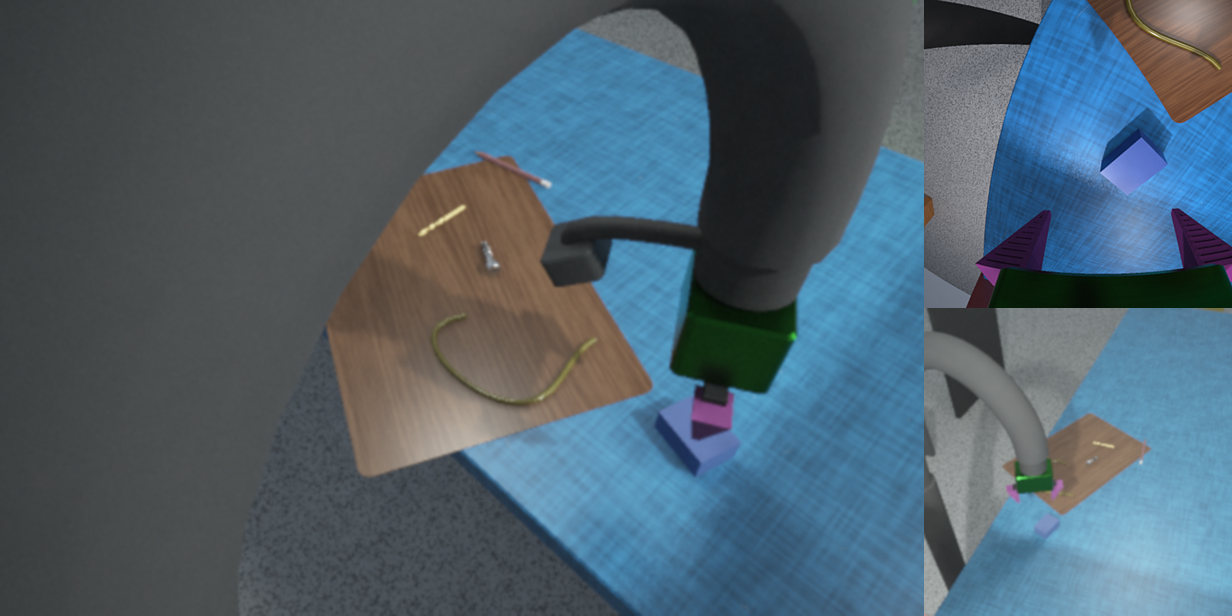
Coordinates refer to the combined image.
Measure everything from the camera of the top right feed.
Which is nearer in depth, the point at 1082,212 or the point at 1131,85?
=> The point at 1131,85.
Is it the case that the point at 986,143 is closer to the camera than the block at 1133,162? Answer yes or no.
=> No.
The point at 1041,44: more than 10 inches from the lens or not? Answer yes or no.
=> No.
